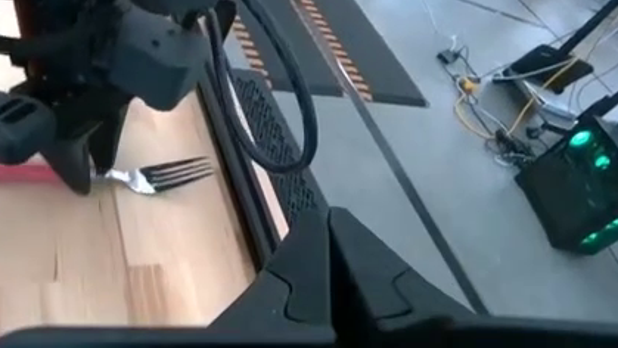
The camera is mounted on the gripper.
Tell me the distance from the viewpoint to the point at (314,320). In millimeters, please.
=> 61 mm
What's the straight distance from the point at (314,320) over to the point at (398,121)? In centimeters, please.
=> 234.7 cm
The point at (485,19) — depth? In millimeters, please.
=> 4099 mm
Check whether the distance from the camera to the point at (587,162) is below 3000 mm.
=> Yes
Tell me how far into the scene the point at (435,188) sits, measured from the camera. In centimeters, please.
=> 215.2 cm
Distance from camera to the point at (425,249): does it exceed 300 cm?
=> No
